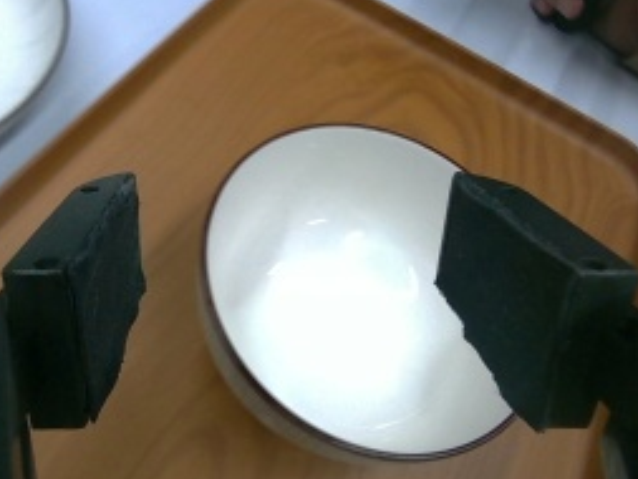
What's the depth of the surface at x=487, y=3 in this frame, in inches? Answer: 15.3 inches.
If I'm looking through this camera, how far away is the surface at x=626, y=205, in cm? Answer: 32.5 centimetres.
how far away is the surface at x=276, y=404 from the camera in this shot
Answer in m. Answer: 0.147 metres.
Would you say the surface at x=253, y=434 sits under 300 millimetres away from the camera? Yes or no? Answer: Yes.
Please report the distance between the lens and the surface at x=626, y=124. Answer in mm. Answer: 364 millimetres.
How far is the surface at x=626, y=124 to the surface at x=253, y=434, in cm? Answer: 30.5 centimetres.
